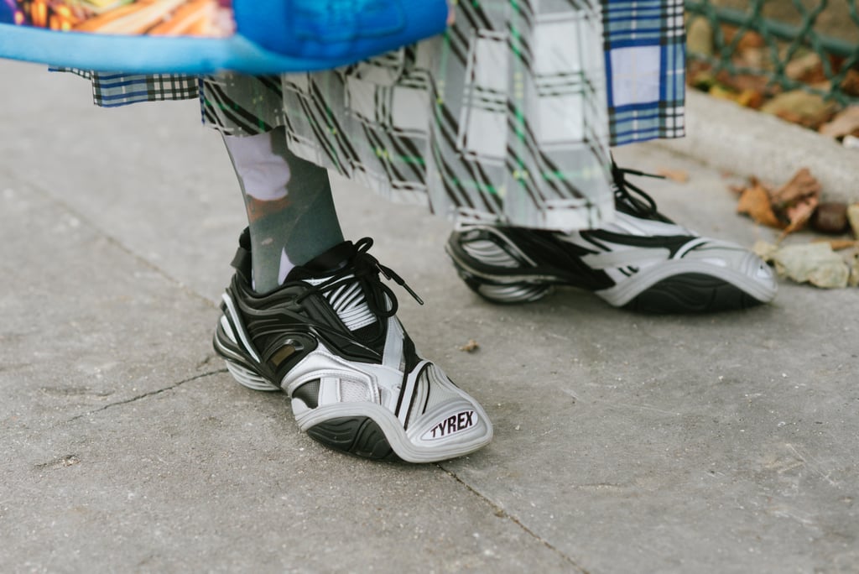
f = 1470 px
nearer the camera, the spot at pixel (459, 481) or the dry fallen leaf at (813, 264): The spot at pixel (459, 481)
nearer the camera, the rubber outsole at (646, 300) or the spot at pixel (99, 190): The rubber outsole at (646, 300)
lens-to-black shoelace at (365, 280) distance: 1.20 m
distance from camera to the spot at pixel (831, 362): 1.27 m
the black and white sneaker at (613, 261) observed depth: 1.34 m
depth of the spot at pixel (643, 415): 1.20 m
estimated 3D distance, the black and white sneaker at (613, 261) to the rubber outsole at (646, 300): 0.05 m
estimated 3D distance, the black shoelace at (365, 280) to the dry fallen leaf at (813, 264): 0.47 m
